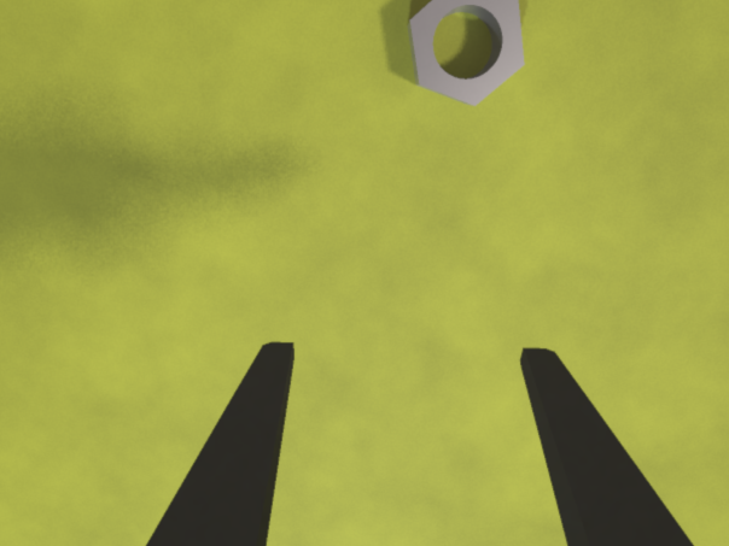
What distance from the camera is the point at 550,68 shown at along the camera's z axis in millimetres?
229

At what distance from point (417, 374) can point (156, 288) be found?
0.126 m

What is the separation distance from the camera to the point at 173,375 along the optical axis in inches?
10.78

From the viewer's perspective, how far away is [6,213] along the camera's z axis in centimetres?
25.2

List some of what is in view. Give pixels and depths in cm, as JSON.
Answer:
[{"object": "nut", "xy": [499, 27], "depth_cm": 20.8}]

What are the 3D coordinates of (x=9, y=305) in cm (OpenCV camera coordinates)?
(-16.3, 1.5, 26.5)

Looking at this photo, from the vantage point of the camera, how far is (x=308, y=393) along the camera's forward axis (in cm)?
27.5

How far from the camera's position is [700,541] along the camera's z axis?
296mm

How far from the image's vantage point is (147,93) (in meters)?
0.235

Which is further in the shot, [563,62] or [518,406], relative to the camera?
[518,406]

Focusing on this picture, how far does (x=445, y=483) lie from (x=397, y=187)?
0.151m

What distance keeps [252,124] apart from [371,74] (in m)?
0.053

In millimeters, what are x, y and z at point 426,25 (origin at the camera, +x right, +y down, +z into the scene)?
(22, -88, 206)

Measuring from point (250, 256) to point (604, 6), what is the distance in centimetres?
17.4

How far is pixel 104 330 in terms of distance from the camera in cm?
26.8

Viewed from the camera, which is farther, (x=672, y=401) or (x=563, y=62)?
(x=672, y=401)

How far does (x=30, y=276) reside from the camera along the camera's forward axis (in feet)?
0.855

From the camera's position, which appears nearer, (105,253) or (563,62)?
(563,62)
